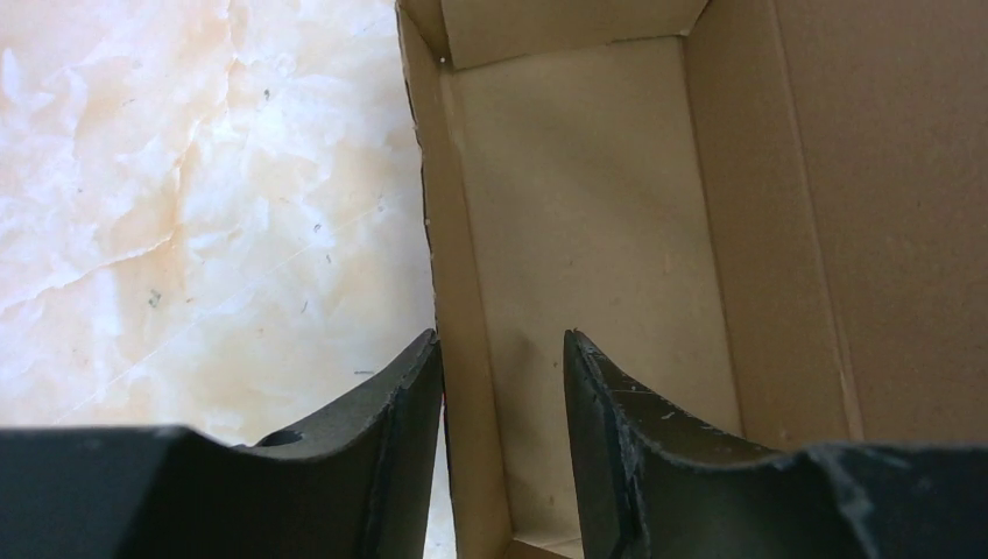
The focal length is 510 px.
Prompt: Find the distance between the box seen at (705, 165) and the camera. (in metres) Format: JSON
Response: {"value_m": 0.173}

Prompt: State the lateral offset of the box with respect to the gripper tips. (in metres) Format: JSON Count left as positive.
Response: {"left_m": -0.070}

